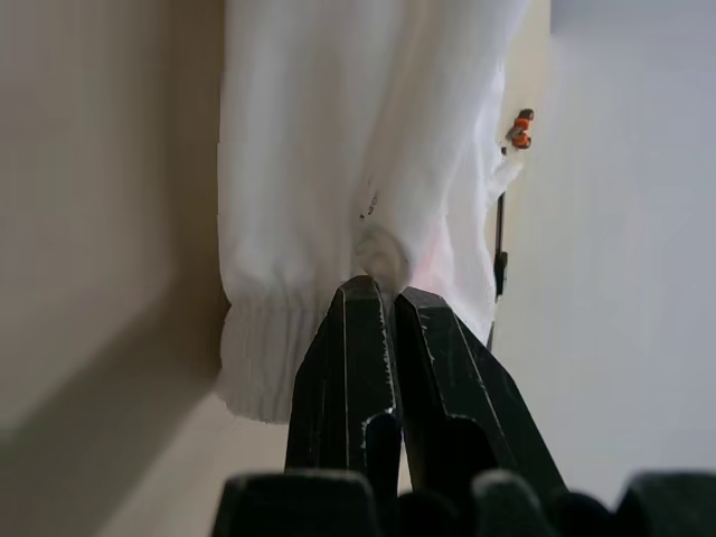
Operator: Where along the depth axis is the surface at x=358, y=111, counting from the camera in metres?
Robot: 0.092 m
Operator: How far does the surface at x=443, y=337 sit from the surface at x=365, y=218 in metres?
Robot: 0.033 m
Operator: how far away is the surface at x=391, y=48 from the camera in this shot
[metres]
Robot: 0.087 m
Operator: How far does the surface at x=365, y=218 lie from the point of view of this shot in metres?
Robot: 0.091 m
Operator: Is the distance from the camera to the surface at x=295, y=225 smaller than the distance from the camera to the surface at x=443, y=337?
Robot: no
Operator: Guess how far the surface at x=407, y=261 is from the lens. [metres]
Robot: 0.086 m
